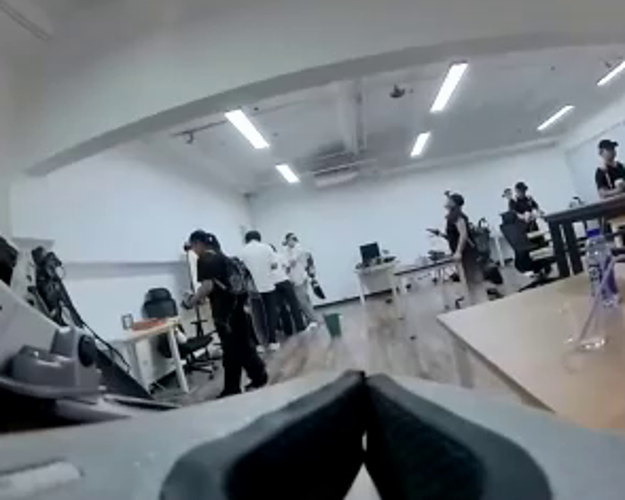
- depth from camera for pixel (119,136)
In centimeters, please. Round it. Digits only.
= 208
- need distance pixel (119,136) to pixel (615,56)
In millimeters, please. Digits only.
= 6280
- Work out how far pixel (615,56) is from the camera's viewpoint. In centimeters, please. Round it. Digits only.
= 298
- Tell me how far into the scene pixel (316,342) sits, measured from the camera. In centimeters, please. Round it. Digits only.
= 442
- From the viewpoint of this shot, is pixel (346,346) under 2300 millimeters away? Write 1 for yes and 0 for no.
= 0
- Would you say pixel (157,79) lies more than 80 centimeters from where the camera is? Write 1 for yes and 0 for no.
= 1
